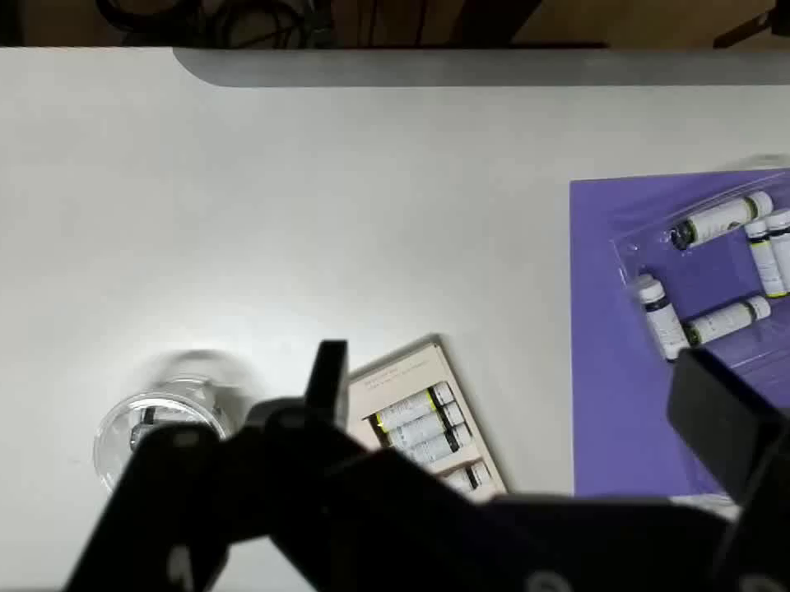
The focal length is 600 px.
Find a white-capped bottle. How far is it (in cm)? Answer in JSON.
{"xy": [760, 247], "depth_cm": 56.7}
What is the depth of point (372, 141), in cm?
56.1
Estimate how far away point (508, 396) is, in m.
0.605
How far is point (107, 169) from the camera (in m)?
0.553
